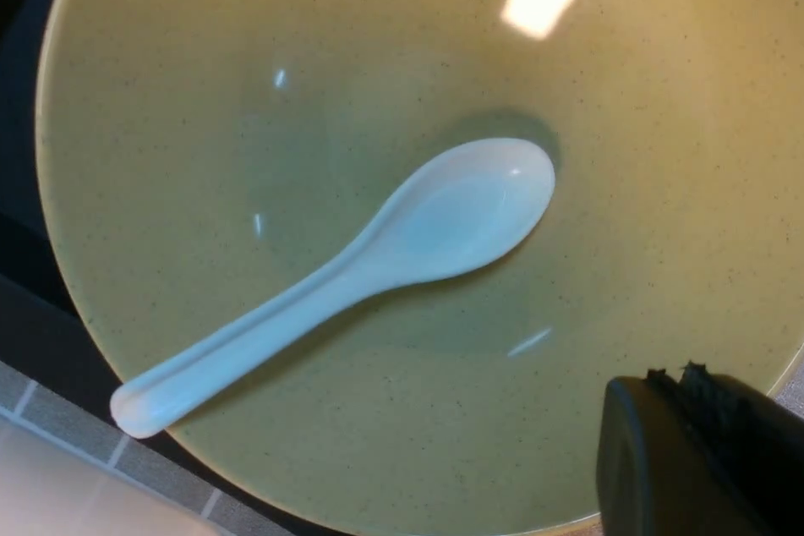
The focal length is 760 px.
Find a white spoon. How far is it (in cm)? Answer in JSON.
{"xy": [381, 259], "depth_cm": 25.2}
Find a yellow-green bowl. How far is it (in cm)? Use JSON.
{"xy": [263, 56], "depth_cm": 24.7}
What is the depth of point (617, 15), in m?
0.248
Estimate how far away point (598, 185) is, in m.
0.256
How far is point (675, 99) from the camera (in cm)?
24.3
